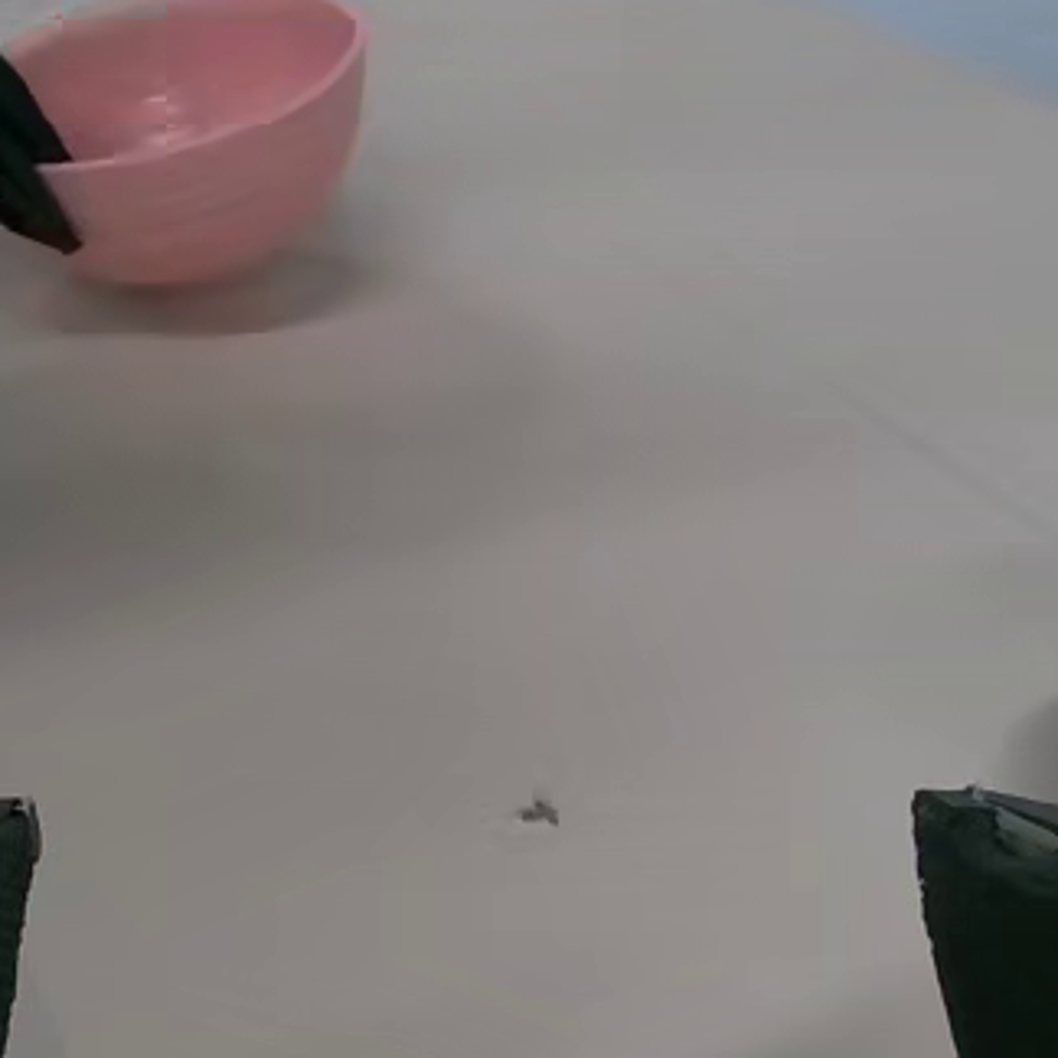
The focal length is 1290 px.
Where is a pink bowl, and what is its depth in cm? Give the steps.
Location: (204, 194)
Edge pixels: (46, 176), (359, 84)
Size in pixels = sqrt((359 - 46)**2 + (176 - 84)**2) = 326 px
Physical size ~ 9.6 cm
Depth = focal length * physical size / size in pixels = 1290 * 9.6 / 326 = 38.0 cm
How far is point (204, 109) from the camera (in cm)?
43.6
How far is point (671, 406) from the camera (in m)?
0.395
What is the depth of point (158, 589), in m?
0.305
